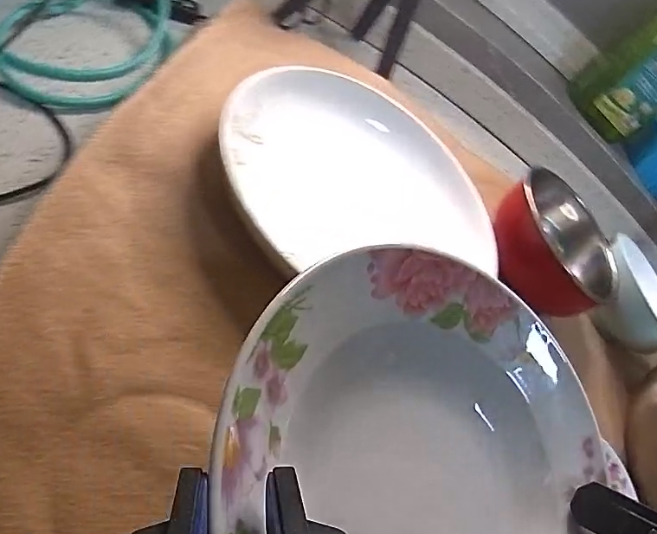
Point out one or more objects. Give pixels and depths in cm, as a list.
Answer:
- tan cloth [76, 324]: 19.1 cm

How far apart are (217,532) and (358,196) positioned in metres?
0.243

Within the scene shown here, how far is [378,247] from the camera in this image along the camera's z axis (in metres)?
0.168

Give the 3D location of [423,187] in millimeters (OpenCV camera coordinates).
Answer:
(63, -53, 345)

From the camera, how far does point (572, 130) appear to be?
56.1cm

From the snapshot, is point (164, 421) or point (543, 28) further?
point (543, 28)

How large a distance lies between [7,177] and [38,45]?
0.402ft

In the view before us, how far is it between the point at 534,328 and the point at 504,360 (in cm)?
1.8

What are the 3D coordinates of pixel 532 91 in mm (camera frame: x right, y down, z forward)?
(231, -199, 542)

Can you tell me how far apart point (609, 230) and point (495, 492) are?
1.838 ft

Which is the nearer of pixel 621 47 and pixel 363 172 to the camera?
pixel 363 172

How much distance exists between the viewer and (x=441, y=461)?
0.177m

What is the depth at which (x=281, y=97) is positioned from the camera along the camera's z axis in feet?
1.000

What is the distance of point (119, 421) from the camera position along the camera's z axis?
0.183 m

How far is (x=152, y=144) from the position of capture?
10.03 inches

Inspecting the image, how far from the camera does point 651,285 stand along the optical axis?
1.459 feet

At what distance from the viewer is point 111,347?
0.196 meters

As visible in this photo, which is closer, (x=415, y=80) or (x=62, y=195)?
(x=62, y=195)
